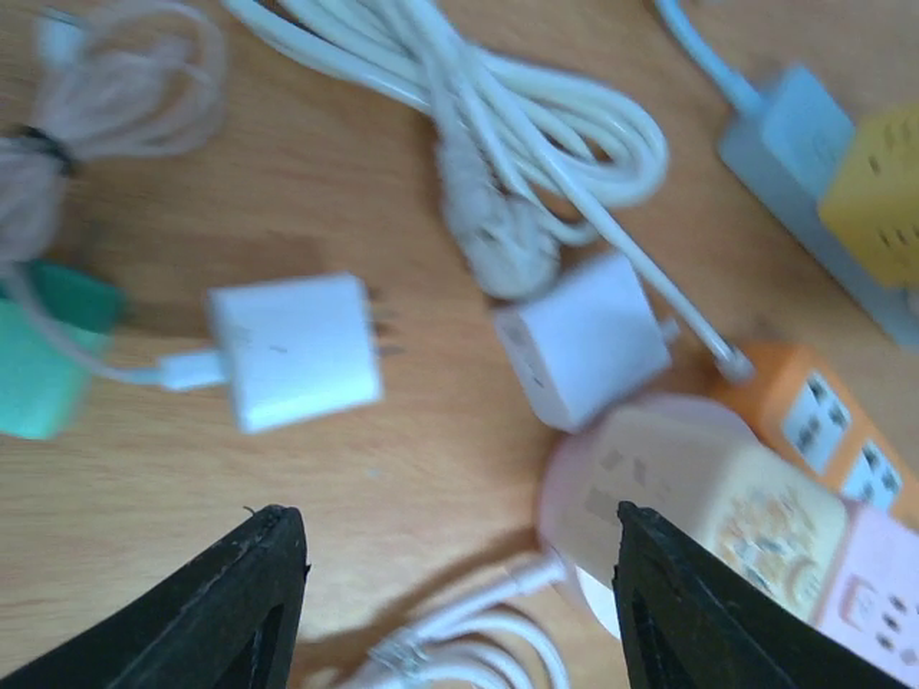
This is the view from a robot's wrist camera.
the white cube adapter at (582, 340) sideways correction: right: 4.3 cm
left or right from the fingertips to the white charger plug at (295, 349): left
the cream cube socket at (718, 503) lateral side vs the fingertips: right
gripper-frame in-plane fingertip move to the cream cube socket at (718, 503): right: 6.7 cm, then down: 3.0 cm
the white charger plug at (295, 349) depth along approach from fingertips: 7.3 cm
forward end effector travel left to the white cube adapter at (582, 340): 11.1 cm
